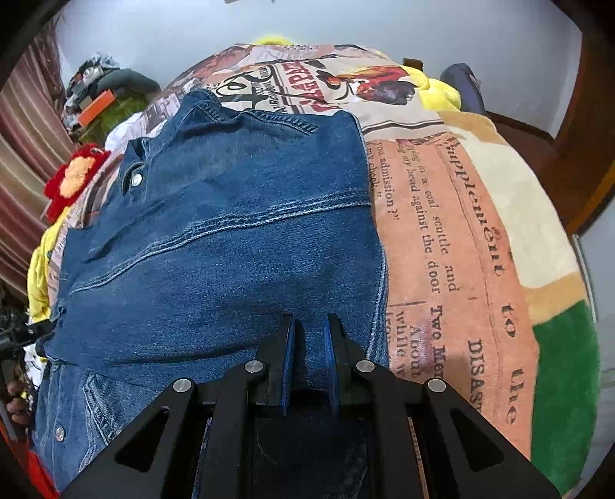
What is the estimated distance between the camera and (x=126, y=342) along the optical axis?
11.6 centimetres

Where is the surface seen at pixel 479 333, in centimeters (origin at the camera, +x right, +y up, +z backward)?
(10.3, -4.5, -10.9)

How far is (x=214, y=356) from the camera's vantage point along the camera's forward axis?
115 millimetres

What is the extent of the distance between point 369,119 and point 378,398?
9.90 inches

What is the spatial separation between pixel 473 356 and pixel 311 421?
3.85 inches

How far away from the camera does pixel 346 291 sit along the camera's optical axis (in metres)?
0.125

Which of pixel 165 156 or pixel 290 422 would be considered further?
pixel 165 156

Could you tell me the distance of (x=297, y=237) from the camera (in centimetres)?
13.5

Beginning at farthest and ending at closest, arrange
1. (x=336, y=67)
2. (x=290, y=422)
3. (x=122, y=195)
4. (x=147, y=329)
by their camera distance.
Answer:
1. (x=336, y=67)
2. (x=122, y=195)
3. (x=147, y=329)
4. (x=290, y=422)

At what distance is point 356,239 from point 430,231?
0.062 m

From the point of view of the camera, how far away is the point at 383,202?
0.176 metres

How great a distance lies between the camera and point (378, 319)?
0.121 m

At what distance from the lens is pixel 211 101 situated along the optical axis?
0.688 feet

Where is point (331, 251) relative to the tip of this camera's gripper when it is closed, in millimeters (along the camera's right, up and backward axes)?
(11, 40, -2)

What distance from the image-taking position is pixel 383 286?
0.129m

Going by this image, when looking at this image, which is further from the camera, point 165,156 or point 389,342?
point 165,156

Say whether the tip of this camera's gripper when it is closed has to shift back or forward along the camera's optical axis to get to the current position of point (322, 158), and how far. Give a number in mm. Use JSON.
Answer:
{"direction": "forward", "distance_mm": 31}

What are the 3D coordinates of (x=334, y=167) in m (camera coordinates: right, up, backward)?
(0.018, 0.063, -0.153)

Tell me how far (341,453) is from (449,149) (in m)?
0.263

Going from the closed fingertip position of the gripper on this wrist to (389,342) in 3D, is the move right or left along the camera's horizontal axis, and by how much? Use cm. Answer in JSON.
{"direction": "right", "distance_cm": 4.6}

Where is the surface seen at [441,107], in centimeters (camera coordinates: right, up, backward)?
(19.9, 22.8, -26.0)

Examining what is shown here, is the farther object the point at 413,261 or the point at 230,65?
the point at 230,65

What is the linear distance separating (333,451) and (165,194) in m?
0.261

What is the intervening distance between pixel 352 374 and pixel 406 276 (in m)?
0.087

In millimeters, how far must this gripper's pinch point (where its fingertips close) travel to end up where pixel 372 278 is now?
43

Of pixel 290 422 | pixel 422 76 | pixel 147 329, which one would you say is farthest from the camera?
pixel 422 76

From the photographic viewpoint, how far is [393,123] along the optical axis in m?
0.213
